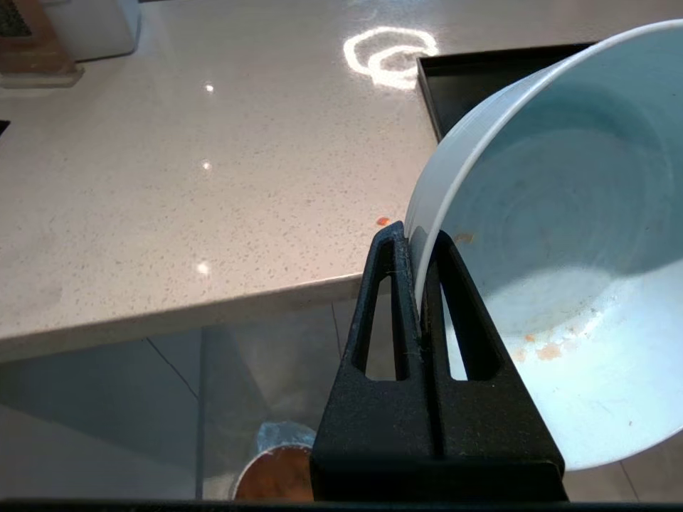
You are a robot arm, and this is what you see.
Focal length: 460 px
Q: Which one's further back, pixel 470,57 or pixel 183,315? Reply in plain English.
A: Comparing how far pixel 470,57 and pixel 183,315 are from the camera, the farther is pixel 470,57.
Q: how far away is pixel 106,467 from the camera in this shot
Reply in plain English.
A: The depth at pixel 106,467 is 27 in.
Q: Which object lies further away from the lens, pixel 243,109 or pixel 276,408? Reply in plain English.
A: Given pixel 243,109 and pixel 276,408, the farther one from the lens is pixel 276,408.
